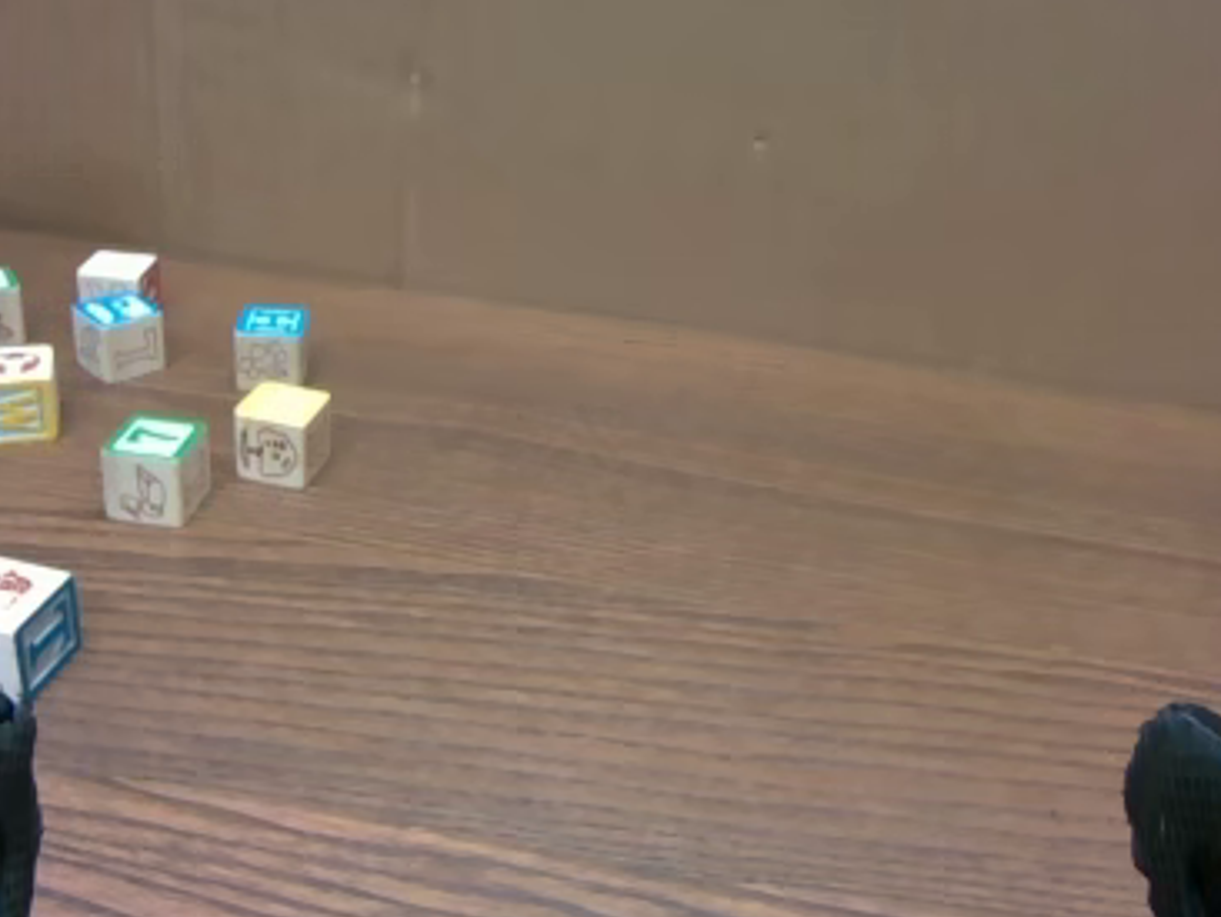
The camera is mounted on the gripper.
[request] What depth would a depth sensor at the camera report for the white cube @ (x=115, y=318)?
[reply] around 19.6 inches
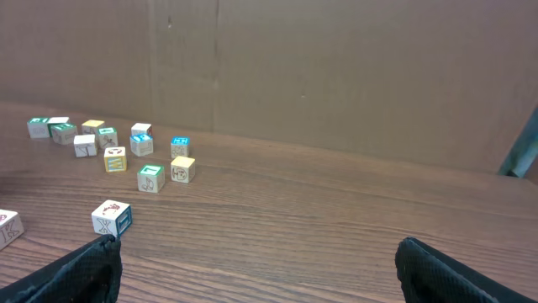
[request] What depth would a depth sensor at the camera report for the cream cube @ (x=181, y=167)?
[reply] around 17.0 inches
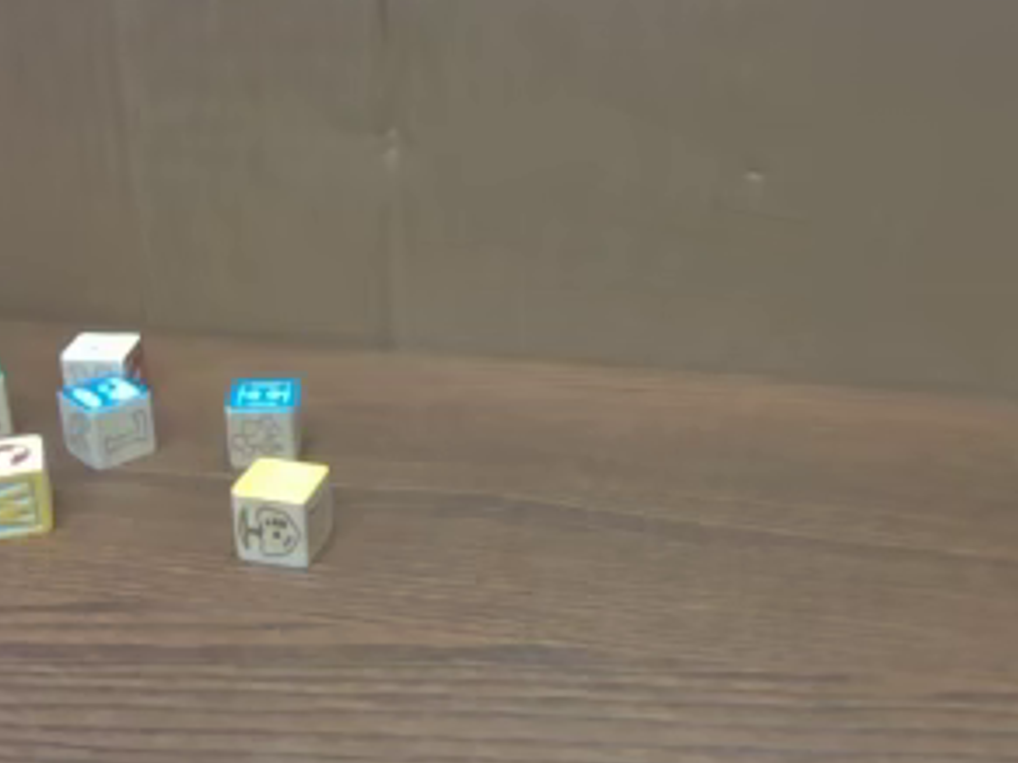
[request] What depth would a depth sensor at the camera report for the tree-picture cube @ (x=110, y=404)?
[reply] around 19.8 inches
